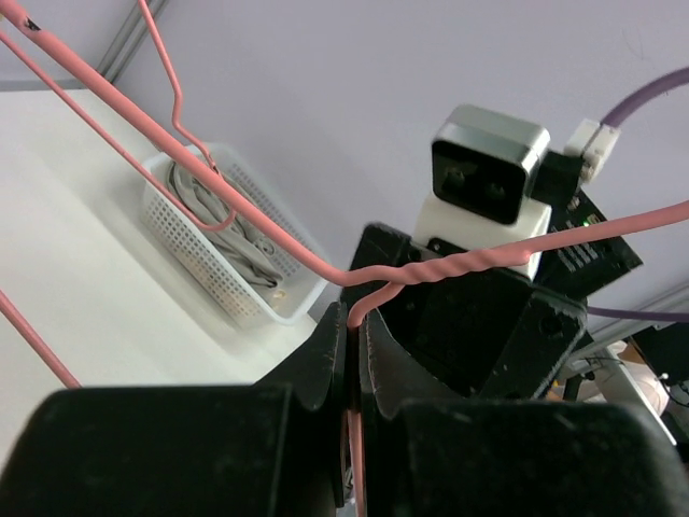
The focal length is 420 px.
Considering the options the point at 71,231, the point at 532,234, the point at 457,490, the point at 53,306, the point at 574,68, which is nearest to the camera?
the point at 457,490

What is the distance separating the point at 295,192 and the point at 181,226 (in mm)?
269

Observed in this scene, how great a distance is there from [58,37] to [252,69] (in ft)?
1.025

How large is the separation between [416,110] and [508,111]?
0.154 meters

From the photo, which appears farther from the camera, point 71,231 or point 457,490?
point 71,231

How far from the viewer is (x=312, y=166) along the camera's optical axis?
0.824 m

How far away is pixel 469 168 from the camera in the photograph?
17.2 centimetres

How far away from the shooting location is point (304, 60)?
751 millimetres

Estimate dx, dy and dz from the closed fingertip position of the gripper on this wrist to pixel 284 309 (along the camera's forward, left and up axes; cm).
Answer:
(59.9, 11.7, -7.0)

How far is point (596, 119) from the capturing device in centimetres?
66.8

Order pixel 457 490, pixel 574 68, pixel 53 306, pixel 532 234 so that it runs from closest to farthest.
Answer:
pixel 457 490
pixel 532 234
pixel 53 306
pixel 574 68

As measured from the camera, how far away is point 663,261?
0.738 meters

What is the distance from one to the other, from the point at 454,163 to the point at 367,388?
0.404 feet

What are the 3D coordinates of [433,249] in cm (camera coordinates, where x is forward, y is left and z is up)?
(19.6, -3.9, 0.5)

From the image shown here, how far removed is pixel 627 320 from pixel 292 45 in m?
0.812

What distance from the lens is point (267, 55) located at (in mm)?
763

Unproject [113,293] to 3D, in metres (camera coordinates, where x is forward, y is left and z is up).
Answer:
(0.591, 0.335, -0.048)

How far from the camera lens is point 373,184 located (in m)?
0.807

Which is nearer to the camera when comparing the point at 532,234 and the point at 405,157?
the point at 532,234

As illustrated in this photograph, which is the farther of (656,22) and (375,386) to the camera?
(656,22)

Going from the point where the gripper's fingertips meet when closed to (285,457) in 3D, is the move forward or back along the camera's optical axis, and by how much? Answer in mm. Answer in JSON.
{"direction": "back", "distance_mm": 109}

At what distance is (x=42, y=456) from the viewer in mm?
32

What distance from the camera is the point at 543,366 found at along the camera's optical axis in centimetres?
16.2

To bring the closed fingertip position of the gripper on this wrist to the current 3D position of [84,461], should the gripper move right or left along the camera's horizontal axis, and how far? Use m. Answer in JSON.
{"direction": "left", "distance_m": 0.021}

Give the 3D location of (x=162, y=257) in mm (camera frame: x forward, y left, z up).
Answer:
(693, 311, 2)

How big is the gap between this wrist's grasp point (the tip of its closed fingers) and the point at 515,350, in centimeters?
7.0

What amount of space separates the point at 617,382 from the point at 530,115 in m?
0.678
